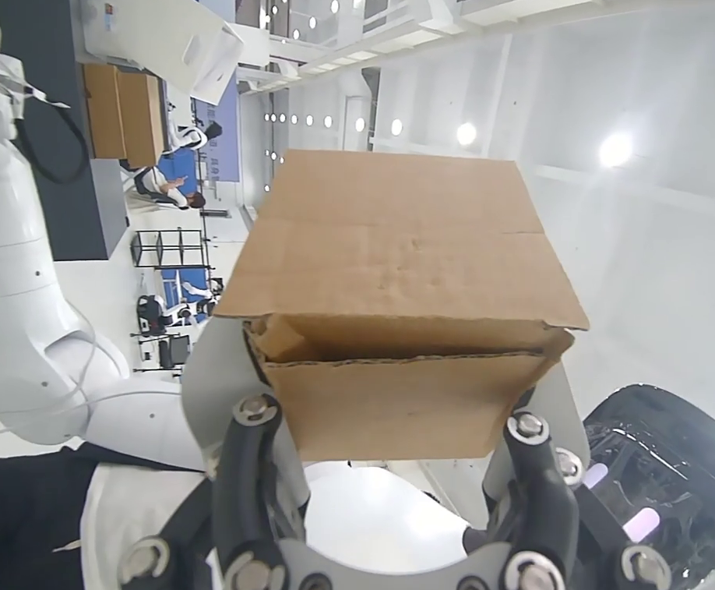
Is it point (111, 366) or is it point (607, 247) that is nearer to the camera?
point (111, 366)

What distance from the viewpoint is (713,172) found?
3618 mm

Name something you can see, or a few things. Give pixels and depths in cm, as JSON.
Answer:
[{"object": "carton", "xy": [399, 252], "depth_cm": 9.3}]

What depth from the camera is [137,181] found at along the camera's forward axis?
478.7cm

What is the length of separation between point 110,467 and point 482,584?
51.6 centimetres

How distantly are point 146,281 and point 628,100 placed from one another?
767.0 cm

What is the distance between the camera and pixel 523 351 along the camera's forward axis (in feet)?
0.27

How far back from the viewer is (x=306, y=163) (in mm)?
123

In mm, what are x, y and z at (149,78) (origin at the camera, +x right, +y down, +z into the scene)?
(-517, -539, 997)

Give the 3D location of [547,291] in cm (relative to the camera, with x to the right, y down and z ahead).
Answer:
(4.3, -0.1, 8.1)

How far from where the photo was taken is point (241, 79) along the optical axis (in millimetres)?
7449

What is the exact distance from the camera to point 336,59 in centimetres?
735.8

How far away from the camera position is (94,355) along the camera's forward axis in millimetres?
439

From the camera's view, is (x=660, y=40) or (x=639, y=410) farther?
(x=660, y=40)

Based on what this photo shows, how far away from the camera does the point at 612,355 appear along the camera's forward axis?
168.43 inches

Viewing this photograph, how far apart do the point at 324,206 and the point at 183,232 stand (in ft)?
24.18

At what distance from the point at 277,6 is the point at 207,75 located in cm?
752.0

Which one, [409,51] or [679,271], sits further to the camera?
[409,51]
